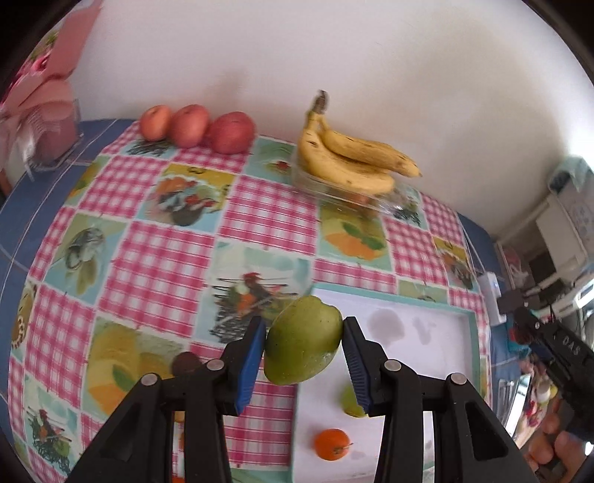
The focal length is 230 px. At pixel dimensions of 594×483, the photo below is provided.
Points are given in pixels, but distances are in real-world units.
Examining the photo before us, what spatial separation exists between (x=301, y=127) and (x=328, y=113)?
58 millimetres

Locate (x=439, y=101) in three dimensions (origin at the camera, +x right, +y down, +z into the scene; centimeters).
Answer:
(25.1, -29.0, 27.9)

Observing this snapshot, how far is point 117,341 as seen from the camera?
167 millimetres

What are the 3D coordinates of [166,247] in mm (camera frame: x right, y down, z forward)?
(-156, -16, 231)

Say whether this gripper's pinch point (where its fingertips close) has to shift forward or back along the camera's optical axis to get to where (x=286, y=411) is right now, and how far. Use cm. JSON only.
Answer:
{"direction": "forward", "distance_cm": 6.0}

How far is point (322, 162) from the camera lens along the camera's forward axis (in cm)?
27.2

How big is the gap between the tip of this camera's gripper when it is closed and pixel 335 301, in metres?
0.13

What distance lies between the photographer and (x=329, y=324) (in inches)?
4.14

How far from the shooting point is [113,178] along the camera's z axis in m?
0.24

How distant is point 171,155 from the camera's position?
0.30 m

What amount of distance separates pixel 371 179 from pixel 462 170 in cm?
29.5

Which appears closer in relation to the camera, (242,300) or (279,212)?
(242,300)

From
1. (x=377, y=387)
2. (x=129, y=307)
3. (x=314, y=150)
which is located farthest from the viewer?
(x=314, y=150)

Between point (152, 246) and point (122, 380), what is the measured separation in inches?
6.09

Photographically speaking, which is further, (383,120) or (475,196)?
(475,196)

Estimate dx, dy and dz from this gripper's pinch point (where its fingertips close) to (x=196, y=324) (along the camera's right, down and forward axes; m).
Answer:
(-0.105, 0.029, 0.076)

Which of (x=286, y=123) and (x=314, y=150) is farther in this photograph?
(x=286, y=123)

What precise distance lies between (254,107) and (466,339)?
542mm

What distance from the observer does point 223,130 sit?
29.1 cm

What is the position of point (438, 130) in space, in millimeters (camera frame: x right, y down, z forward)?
(266, -253, 329)

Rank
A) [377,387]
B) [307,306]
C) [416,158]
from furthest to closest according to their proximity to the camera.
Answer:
[416,158] → [307,306] → [377,387]

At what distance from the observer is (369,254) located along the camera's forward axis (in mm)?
306

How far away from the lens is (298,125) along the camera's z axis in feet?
1.21

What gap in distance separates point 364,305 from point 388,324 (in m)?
0.04

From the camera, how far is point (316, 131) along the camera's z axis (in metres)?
0.27

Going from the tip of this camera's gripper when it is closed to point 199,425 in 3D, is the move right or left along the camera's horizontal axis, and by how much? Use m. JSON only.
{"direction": "left", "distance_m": 0.027}

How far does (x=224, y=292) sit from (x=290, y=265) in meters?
0.08
